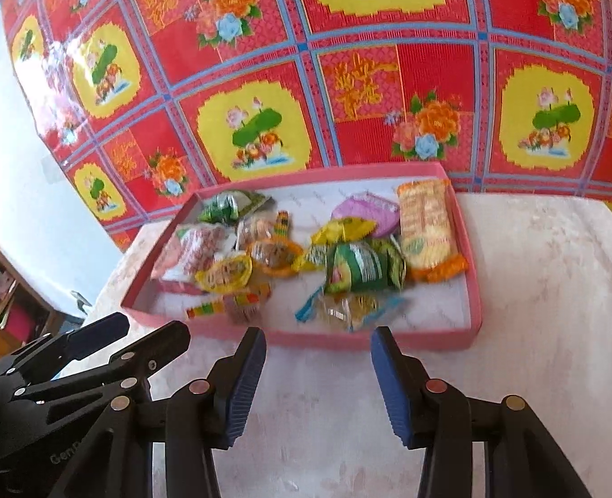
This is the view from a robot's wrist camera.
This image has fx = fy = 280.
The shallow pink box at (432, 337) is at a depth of 0.133 metres.
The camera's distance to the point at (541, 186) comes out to 0.213 metres.
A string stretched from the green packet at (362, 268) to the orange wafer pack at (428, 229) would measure 0.060 metres.
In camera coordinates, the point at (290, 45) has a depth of 0.184 metres.
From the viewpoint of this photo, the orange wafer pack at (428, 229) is 0.179 metres away.
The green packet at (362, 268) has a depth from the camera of 0.160 metres.
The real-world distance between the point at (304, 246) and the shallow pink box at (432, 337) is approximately 0.138 metres.
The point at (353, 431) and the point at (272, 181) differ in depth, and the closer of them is the point at (353, 431).
